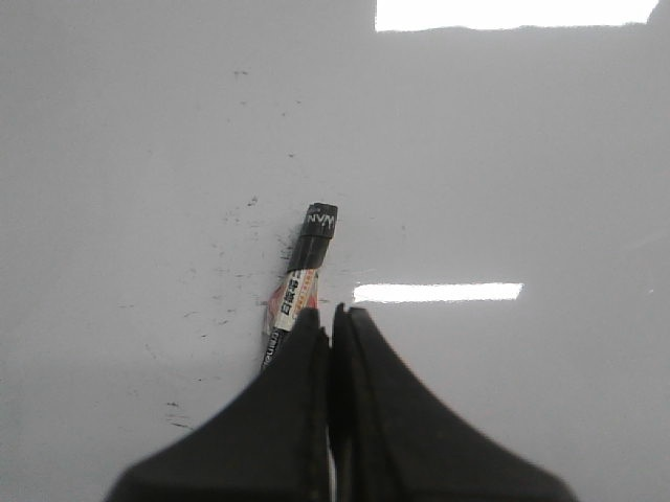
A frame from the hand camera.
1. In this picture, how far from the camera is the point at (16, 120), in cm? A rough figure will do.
35
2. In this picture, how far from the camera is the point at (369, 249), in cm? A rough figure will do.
34
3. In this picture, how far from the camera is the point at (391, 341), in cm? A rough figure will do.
33
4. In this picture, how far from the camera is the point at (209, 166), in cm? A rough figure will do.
34
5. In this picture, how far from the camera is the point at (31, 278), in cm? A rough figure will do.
33
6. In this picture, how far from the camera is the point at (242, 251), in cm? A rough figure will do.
34
